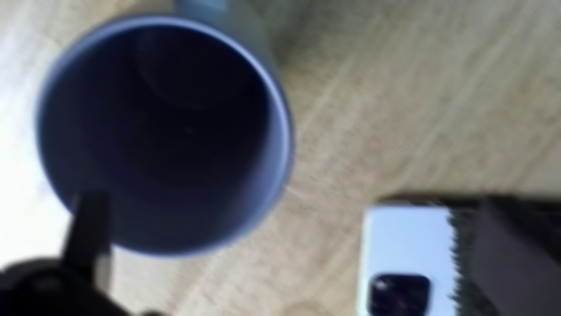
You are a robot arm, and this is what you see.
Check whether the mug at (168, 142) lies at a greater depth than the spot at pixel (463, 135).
no
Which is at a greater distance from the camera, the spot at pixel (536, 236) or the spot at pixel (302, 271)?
the spot at pixel (302, 271)
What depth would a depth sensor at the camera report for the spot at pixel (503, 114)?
351 mm
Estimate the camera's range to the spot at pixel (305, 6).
327 mm
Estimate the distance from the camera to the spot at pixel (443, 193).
367 mm
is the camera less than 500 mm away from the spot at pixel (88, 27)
yes
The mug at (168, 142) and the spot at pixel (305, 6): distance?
93 mm
